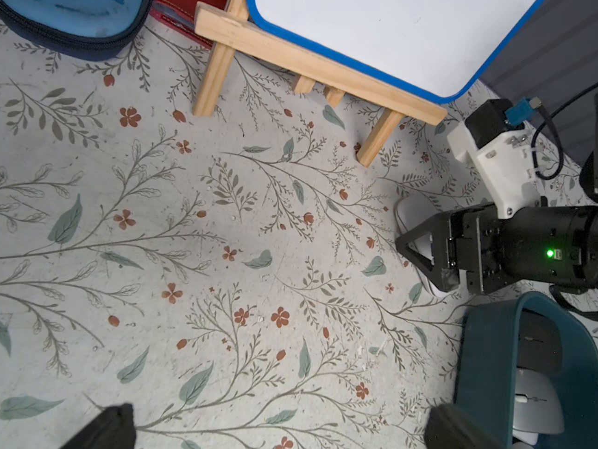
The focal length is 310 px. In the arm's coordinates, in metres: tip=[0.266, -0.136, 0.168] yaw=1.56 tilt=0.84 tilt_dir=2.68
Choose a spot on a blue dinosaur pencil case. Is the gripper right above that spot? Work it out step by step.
Blue dinosaur pencil case: pixel (77, 9)
Where the gripper would land: (183, 371)
Offset right in the image: about -0.095 m
Offset up in the image: about 0.226 m
Image right, in the arm's axes = (cos(yaw), sin(yaw)) = (cos(1.56), sin(1.56)) = (0.011, 1.000)
Image up, in the arm's axes = (-sin(yaw), cos(yaw)) = (-1.000, 0.011)
Move = offset right * image right + offset up * image up = -0.095 * (0.011, 1.000) + 0.226 * (-1.000, 0.011) = (-0.227, -0.093) m
New position = tip + move = (0.266, -0.136) + (-0.227, -0.093) = (0.039, -0.229) m
Length of the move = sqrt((-0.227)^2 + (-0.093)^2) = 0.245 m
Lined up (within 0.02 m)? 0.245 >= 0.02, so no
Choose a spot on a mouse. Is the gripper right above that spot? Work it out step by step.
Mouse: pixel (537, 403)
Where the gripper would land: (183, 371)
Offset right in the image: about 0.337 m
Offset up in the image: about -0.039 m
Image right, in the arm's axes = (cos(yaw), sin(yaw)) = (cos(1.56), sin(1.56)) = (0.011, 1.000)
Image up, in the arm's axes = (-sin(yaw), cos(yaw)) = (-1.000, 0.011)
Move = offset right * image right + offset up * image up = 0.337 * (0.011, 1.000) + (-0.039) * (-1.000, 0.011) = (0.043, 0.337) m
New position = tip + move = (0.266, -0.136) + (0.043, 0.337) = (0.309, 0.201) m
Length of the move = sqrt(0.043^2 + 0.337^2) = 0.340 m
Lined up (within 0.02 m)? 0.340 >= 0.02, so no
